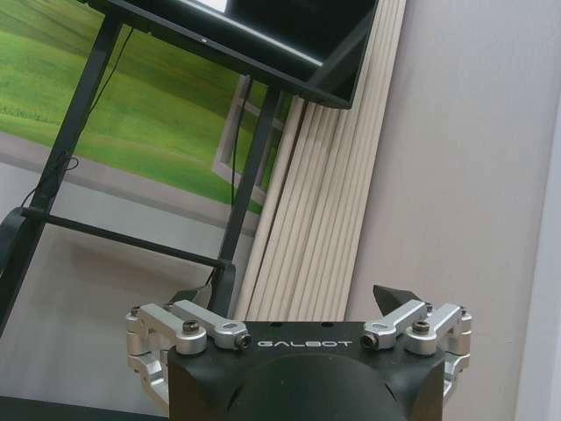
Find which of the surface at (390, 100) and the surface at (173, 121) lies farther from the camera. Use a full sentence.
Between the surface at (390, 100) and the surface at (173, 121), the object deeper in the scene is the surface at (390, 100).

Is the surface at (332, 72) or the surface at (473, 166) the nearer one? Use a full sentence.
When the surface at (332, 72) and the surface at (473, 166) are compared by distance to the camera, the closer is the surface at (473, 166).

Find the real distance, not the image one, between the surface at (404, 276) and the surface at (389, 179). Use a full sentence.
The 3D distance between the surface at (404, 276) and the surface at (389, 179) comes to 14.4 in.

Along the viewing direction, how far away is the surface at (404, 276)? Use a full sentence.
From the lens, the surface at (404, 276) is about 39.6 in away.

distance camera the surface at (421, 203)
Use a full sentence.
Measured from the camera, the surface at (421, 203) is 40.7 in away.

Camera distance of the surface at (389, 179)? Use a full sentence.
From the viewpoint of this photo, the surface at (389, 179) is 47.5 in away.

Distance, the surface at (390, 100) to the surface at (332, 72)? Use a full sentence.
The estimated distance from the surface at (332, 72) to the surface at (390, 100) is 15.5 in.

